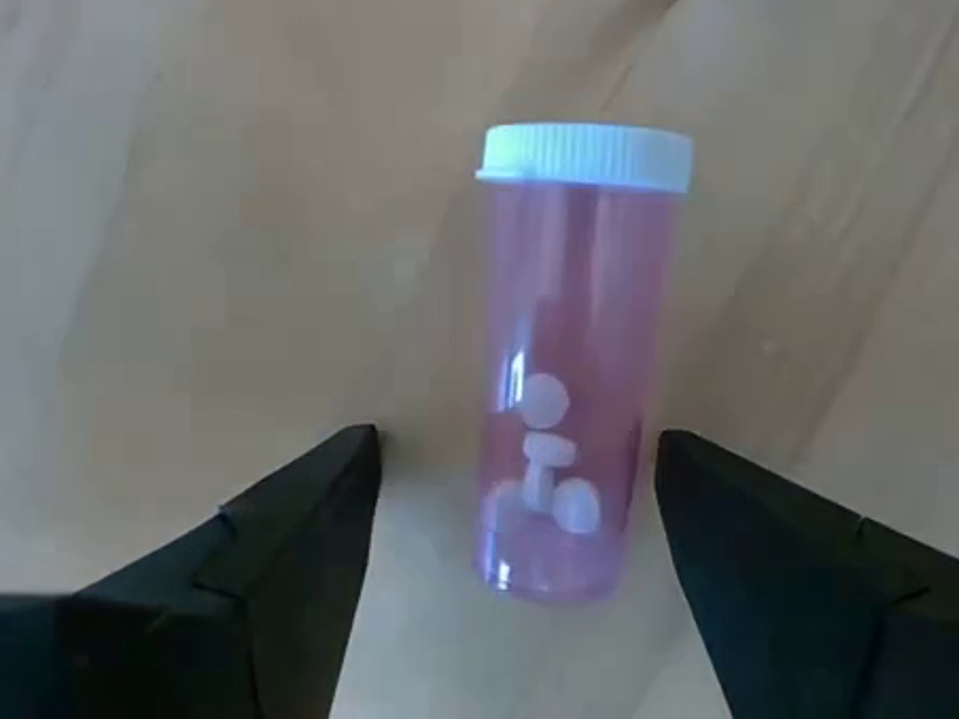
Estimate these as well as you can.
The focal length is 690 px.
Query: Please provide the camera-relative position of the pink bottle as an (x, y, z) triple in metres, using the convention x right, y down, z forward.
Result: (0.020, -0.012, 0.103)
